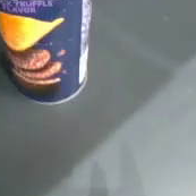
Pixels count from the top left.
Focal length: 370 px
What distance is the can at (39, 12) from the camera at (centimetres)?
20.8 centimetres
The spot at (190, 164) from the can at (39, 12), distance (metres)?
0.158 metres
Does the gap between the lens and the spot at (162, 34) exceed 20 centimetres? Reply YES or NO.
YES
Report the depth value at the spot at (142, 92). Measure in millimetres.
314 millimetres
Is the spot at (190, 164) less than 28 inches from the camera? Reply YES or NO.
YES
